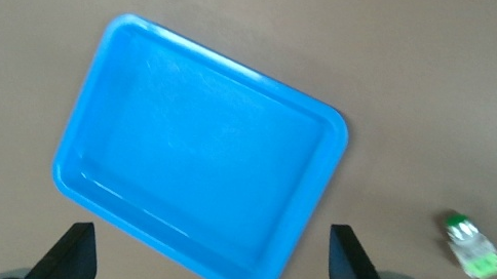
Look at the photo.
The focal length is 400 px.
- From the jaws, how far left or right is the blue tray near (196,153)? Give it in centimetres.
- left: 4.4 centimetres
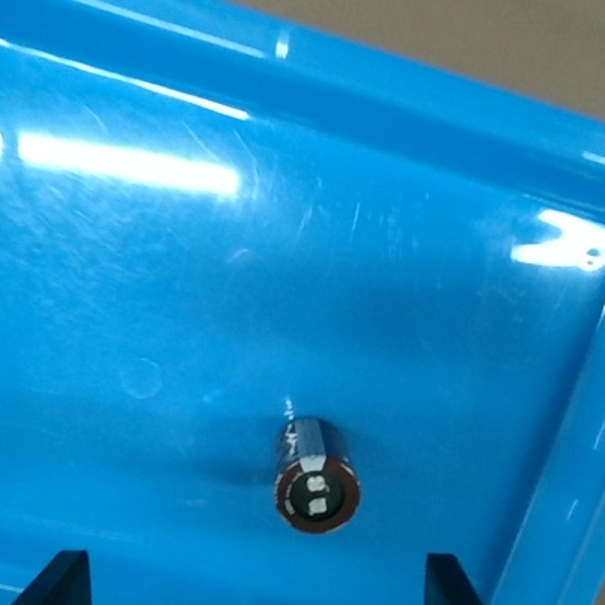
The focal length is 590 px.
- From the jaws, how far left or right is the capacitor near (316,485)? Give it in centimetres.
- right: 1.8 centimetres
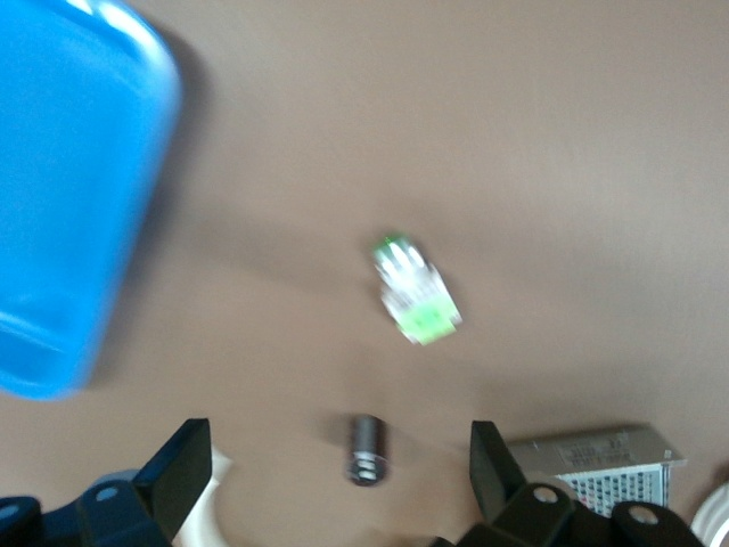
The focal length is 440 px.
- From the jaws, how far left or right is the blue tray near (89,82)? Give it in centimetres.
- left: 16.0 centimetres
